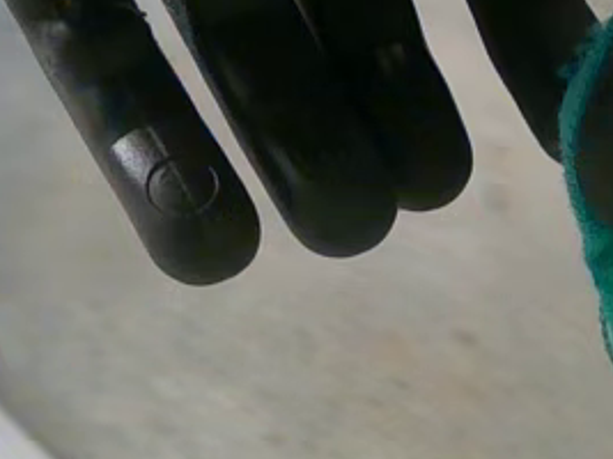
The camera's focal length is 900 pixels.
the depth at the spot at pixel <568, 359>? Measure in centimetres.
49.2 centimetres
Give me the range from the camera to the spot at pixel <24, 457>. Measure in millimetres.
661 millimetres
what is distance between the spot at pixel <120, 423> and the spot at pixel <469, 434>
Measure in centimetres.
26.2 centimetres
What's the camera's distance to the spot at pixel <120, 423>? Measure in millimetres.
653 millimetres
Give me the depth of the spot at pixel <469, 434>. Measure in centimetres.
51.9 centimetres
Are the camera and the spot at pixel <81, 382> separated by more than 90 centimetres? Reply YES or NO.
NO
